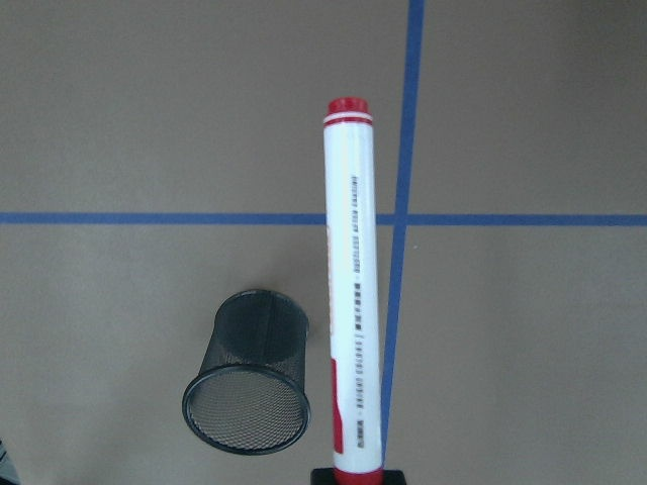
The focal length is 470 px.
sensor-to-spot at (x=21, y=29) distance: 0.279 m
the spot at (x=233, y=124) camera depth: 0.306 m
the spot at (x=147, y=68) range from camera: 0.288 m
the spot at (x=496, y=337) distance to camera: 0.405 m
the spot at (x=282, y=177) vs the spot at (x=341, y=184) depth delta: 0.213 m
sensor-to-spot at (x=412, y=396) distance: 0.450 m
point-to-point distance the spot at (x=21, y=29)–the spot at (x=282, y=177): 0.180 m
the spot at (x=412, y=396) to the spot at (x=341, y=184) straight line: 0.376 m
